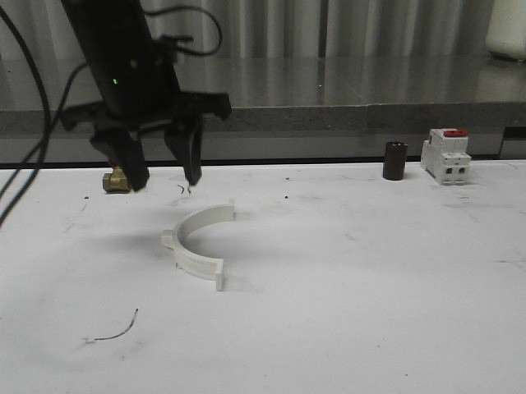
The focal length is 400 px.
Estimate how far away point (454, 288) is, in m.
0.369
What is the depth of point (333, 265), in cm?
40.4
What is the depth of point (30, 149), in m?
0.655
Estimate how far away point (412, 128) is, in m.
0.634
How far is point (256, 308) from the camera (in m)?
0.349
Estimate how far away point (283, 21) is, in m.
1.228
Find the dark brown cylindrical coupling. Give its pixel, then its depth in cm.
(394, 162), 57.8 cm
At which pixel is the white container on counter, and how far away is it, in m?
(506, 33), 1.013 m
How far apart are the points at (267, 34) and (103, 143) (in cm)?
94.5
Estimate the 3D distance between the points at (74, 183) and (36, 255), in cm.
20.0
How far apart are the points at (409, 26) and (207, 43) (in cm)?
59.8
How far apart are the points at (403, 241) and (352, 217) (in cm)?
7.2
